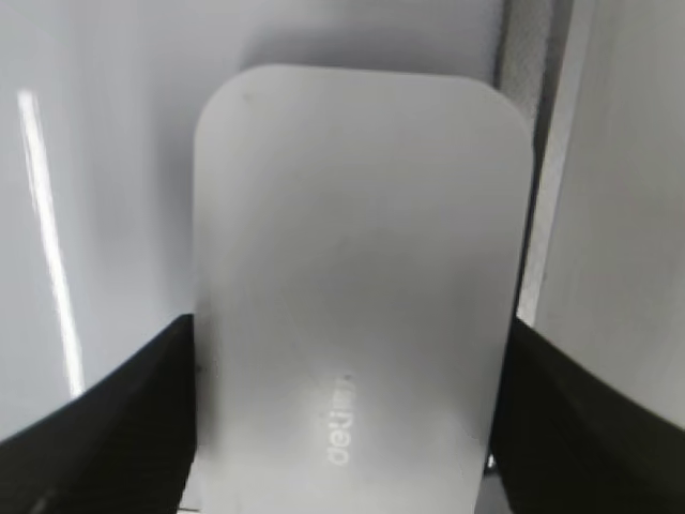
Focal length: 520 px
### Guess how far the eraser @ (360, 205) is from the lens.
The camera is 0.095 m from the eraser @ (360, 205).

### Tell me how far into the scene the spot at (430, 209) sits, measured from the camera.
It's about 0.095 m away.

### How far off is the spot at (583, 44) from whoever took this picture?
Roughly 0.120 m from the viewpoint.

